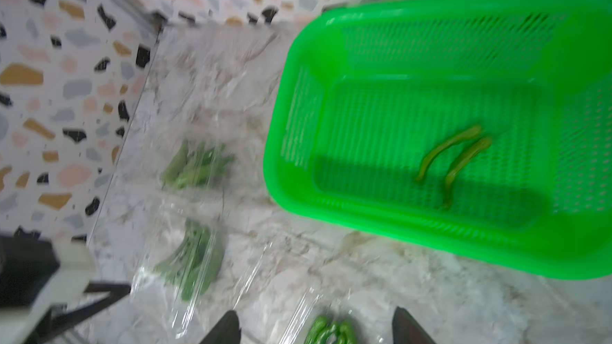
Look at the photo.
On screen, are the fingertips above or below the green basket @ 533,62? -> below
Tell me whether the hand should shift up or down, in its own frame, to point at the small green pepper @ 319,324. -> down
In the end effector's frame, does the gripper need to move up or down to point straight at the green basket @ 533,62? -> up
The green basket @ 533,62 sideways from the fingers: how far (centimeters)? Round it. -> 27 centimeters to the right
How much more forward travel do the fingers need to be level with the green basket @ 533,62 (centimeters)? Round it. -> 26 centimeters
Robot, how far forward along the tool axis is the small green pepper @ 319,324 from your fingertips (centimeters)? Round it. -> 15 centimeters
